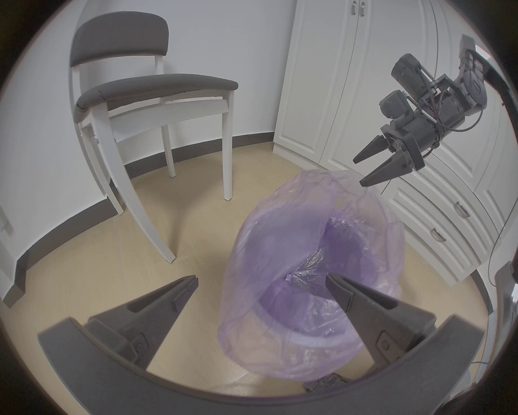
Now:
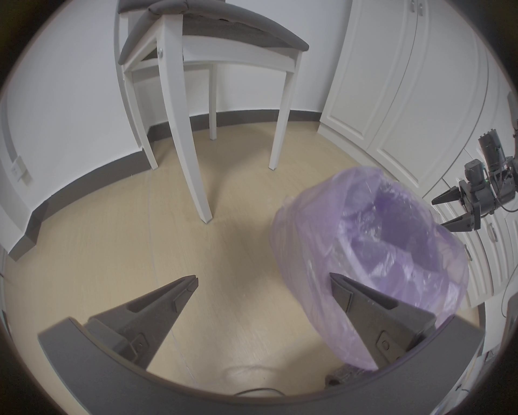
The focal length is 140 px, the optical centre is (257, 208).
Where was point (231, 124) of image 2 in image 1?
[189, 158]
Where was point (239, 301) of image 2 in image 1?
[208, 329]
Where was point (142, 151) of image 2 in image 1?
[107, 199]
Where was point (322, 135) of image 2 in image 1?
[277, 154]
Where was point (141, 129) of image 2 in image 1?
[103, 179]
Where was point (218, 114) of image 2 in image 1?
[173, 151]
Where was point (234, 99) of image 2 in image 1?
[189, 134]
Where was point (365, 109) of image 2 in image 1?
[312, 124]
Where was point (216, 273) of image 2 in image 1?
[184, 307]
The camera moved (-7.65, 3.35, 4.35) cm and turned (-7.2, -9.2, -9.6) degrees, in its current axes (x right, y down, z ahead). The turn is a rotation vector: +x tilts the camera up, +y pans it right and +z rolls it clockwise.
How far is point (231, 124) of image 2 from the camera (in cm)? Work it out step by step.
Same point in image 1: (189, 158)
Lens distortion: too large to triangulate
Depth by eye ≈ 79.0 cm
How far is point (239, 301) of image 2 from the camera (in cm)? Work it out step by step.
Same point in image 1: (208, 329)
Lens distortion: too large to triangulate
Depth by eye ≈ 26.7 cm
